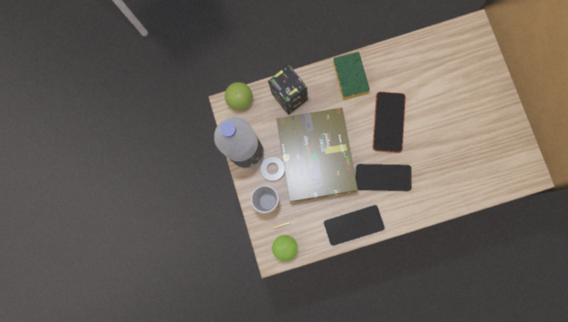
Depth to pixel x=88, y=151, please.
around 7.1 feet
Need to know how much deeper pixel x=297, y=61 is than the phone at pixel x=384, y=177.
around 2.8 feet
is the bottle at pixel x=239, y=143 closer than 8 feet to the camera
yep
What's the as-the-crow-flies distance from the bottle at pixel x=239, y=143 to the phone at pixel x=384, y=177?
around 1.4 feet
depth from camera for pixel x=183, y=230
around 6.8 feet
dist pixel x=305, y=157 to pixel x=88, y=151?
around 4.1 feet
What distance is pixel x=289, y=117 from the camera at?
around 4.3 feet
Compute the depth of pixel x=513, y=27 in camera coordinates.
around 4.1 feet
